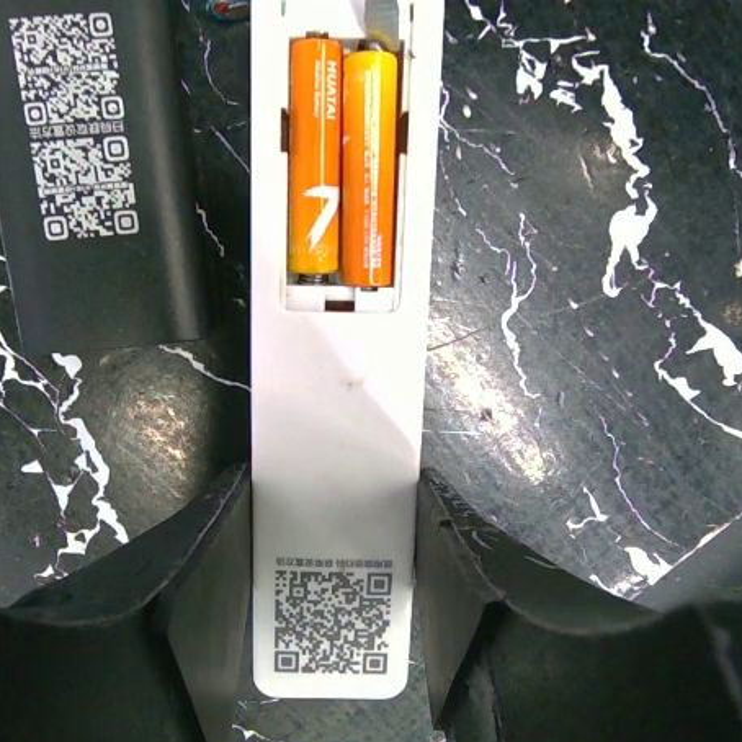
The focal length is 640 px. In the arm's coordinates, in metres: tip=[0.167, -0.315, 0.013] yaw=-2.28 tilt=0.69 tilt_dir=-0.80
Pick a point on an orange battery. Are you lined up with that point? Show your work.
Orange battery: pixel (314, 105)
Where the gripper would land if it went straight down: (332, 480)
Offset right in the picture ≈ -0.005 m
Offset up in the picture ≈ 0.078 m
Picture right, in the arm's axes = (cos(yaw), sin(yaw)) = (cos(-2.28), sin(-2.28)) = (-0.651, -0.759)
Picture up, in the arm's axes = (-sin(yaw), cos(yaw)) = (0.759, -0.651)
Move = offset right × picture right + offset up × picture up = -0.005 × (-0.651, -0.759) + 0.078 × (0.759, -0.651) = (0.062, -0.047) m
Goal = tip + move = (0.167, -0.315) + (0.062, -0.047) = (0.229, -0.362) m
Distance to move = √(0.062² + (-0.047)²) = 0.078 m
Lined up (within 0.02 m)? 0.078 ≥ 0.02, so no
